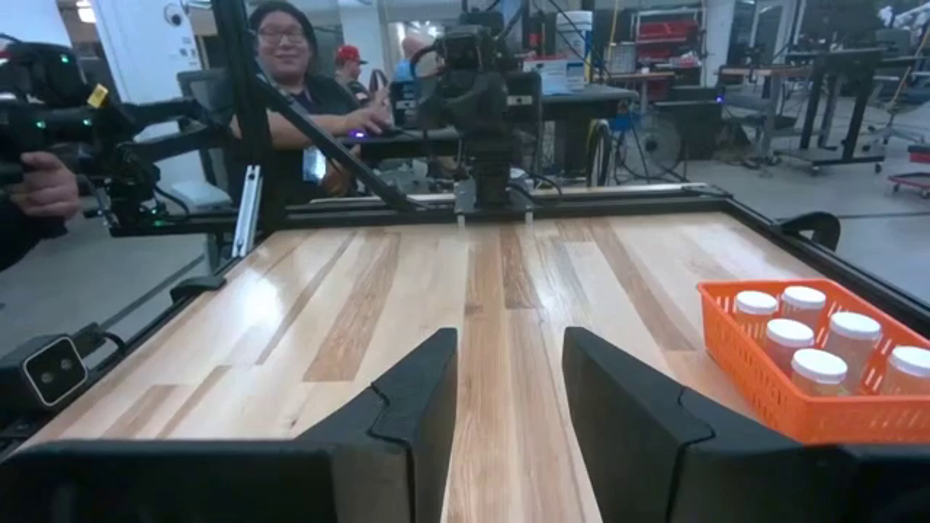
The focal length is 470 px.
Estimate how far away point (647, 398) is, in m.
0.070
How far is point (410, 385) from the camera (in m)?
0.074
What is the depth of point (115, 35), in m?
3.128
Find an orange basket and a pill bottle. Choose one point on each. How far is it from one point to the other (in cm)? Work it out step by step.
Orange basket: pixel (866, 419), depth ≈ 26.8 cm
Pill bottle: pixel (818, 369), depth ≈ 28.0 cm
Difference in the image plane ≈ 3.2 cm
Depth difference = 28.0 - 26.8 = 1.2 cm
Distance = √(difference in the image plane² + depth difference²) = √(3.2² + 1.2²) = 3.4 cm
